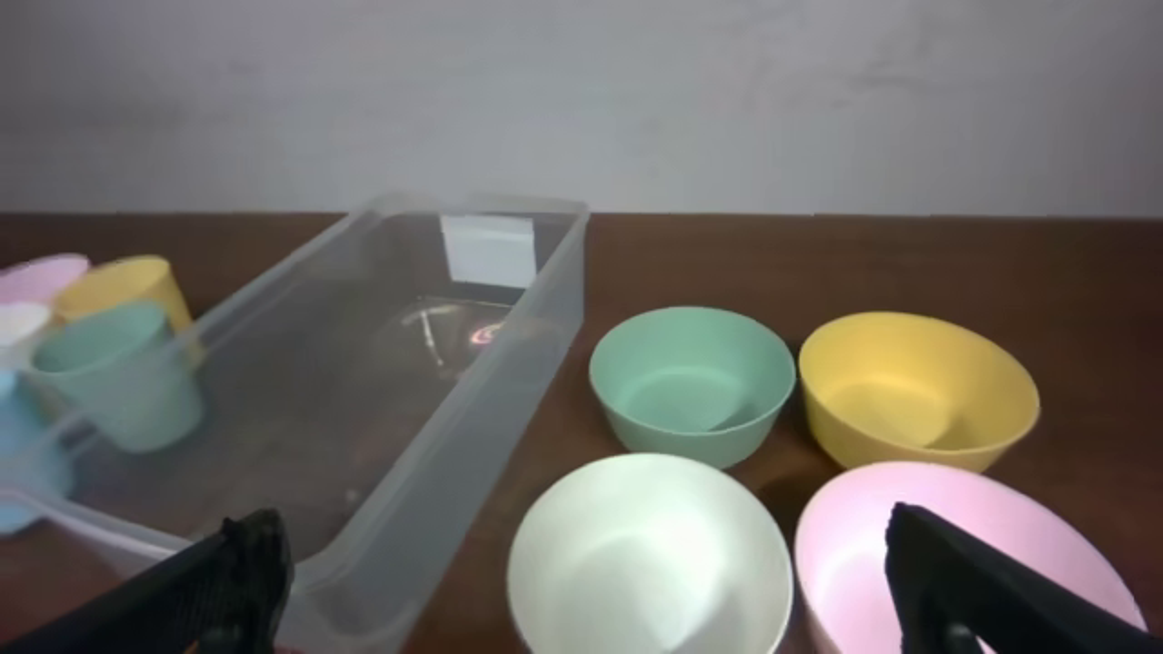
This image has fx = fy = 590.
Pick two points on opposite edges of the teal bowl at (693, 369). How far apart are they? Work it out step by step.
Actual size ≈ 11.8 cm
Opposite edges: (592, 364), (784, 401)
Size in the image = sqrt((784 - 592)^2 + (401 - 364)^2) = 196 px
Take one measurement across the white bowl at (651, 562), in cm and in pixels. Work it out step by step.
Actual size ≈ 12.1 cm
Opposite edges: (511, 554), (787, 554)
Size in the image = 787 - 511 = 276 px
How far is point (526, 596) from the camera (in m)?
0.268
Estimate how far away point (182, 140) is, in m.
0.727
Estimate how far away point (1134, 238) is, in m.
0.512
